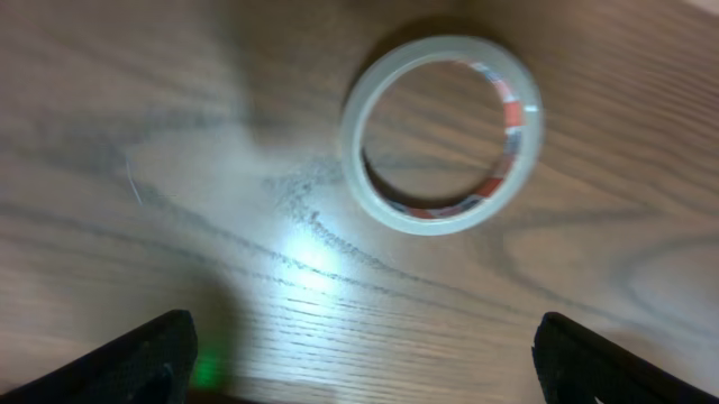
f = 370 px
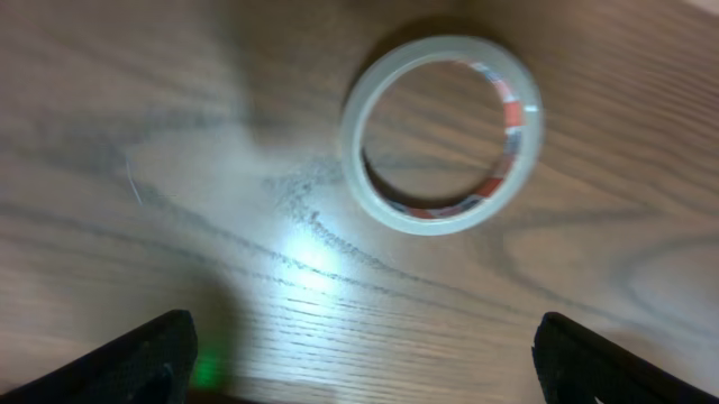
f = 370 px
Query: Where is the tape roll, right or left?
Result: right
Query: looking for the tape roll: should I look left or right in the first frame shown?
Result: right
